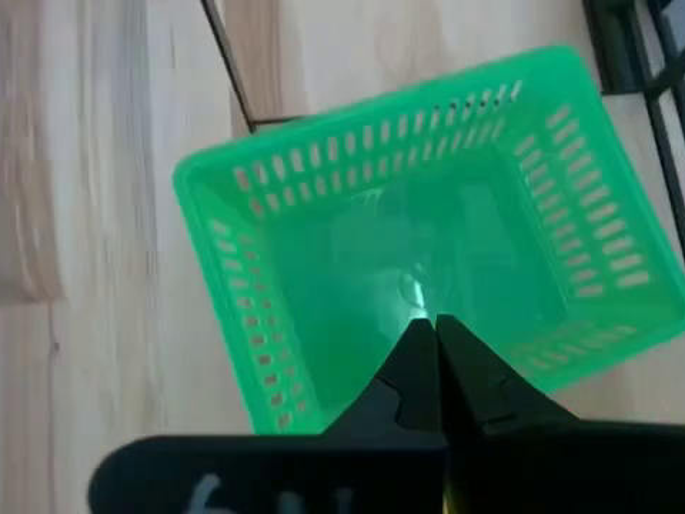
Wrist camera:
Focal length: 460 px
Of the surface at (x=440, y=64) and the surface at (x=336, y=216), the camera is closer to the surface at (x=336, y=216).
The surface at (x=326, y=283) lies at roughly 0.22 meters from the camera.
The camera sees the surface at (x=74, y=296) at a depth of 0.25 meters.
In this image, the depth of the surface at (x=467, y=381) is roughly 0.07 meters.
